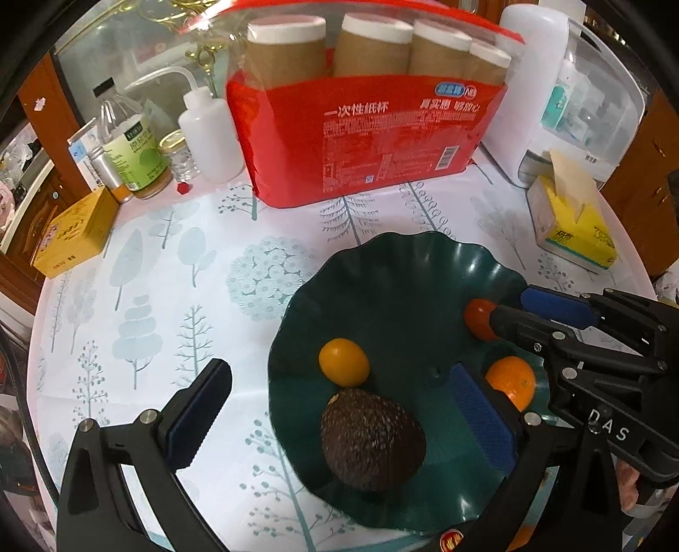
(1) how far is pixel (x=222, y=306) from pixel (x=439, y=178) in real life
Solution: The vector from pixel (x=439, y=178) to pixel (x=222, y=306) has a length of 29.1 cm.
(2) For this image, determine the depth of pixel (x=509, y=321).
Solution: Pixel (x=509, y=321) is at a depth of 12.2 cm.
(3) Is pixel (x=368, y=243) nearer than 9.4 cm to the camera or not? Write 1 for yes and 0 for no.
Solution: 0
